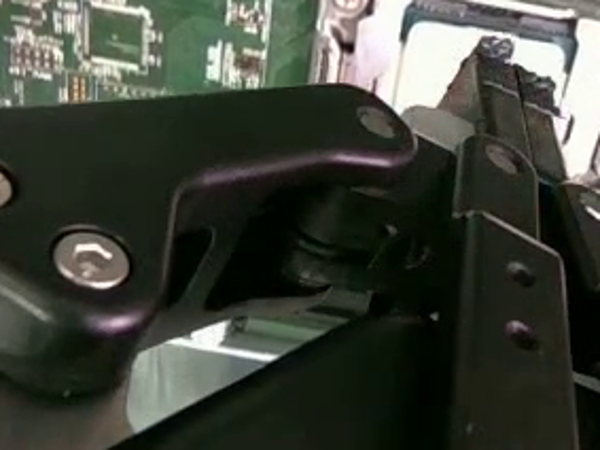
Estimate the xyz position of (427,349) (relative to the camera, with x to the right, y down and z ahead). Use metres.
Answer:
(0.013, 0.013, 0.086)

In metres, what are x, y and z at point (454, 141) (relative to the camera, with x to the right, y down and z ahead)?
(0.024, -0.013, 0.130)

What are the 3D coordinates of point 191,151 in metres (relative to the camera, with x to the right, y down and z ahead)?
(-0.011, -0.008, 0.093)

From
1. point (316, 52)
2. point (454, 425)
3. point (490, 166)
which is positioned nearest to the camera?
point (454, 425)

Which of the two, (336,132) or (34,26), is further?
(34,26)

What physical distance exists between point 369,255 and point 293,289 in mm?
11

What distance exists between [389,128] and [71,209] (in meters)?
0.047

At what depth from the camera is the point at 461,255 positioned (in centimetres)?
9.0

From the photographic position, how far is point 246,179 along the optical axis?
0.310 feet

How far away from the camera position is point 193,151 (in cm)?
9.3

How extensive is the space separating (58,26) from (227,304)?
14.4 centimetres

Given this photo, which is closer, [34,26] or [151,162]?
[151,162]

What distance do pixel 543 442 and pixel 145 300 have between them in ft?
0.117

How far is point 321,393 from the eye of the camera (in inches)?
3.05

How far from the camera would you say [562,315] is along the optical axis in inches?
3.40

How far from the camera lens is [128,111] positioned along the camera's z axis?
93mm

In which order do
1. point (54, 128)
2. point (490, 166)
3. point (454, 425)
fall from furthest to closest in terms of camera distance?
point (490, 166) > point (54, 128) > point (454, 425)

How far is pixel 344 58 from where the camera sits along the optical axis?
0.677 feet

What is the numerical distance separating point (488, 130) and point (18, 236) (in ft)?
0.269

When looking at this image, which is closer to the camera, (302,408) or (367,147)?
(302,408)

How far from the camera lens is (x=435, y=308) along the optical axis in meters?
0.092

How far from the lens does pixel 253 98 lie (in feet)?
0.346
